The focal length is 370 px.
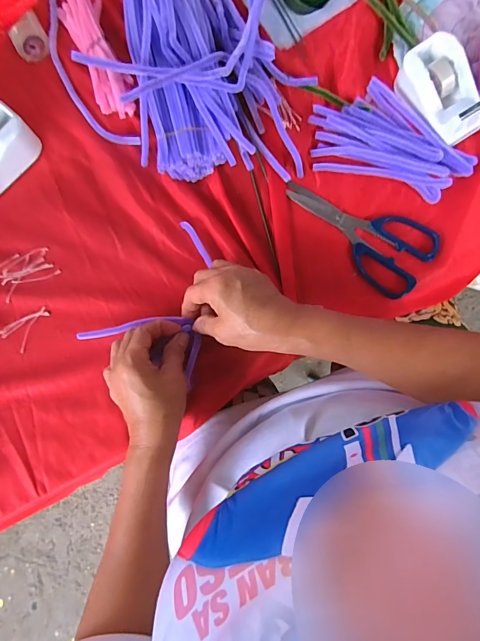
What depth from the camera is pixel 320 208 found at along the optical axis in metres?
0.425

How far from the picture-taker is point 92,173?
42.9cm

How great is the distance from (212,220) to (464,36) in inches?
14.00

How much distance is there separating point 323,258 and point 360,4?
0.300 meters

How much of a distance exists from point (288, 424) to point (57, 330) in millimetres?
271

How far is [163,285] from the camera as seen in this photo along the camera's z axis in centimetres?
41.6

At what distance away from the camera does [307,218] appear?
42.2 cm

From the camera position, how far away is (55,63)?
0.432 metres

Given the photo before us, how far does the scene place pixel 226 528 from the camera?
0.208 meters

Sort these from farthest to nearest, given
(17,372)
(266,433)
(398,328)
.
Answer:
(17,372) > (266,433) > (398,328)

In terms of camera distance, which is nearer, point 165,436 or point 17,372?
point 165,436

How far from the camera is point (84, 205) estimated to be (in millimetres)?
425

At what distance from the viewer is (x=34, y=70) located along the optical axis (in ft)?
1.412

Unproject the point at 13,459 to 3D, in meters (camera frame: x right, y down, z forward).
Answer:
(-0.246, 0.152, 0.388)

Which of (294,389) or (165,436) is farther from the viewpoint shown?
(294,389)

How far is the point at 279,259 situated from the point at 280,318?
0.116 m

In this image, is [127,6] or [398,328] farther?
[127,6]

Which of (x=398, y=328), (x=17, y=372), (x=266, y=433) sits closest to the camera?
(x=398, y=328)

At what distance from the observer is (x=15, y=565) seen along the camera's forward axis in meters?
0.906

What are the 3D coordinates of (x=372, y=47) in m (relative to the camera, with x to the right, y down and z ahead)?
(0.149, -0.308, 0.446)

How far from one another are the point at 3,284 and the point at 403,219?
449 millimetres

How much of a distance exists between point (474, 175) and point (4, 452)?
592 millimetres

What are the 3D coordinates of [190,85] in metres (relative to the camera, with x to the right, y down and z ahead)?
(-0.052, -0.239, 0.390)
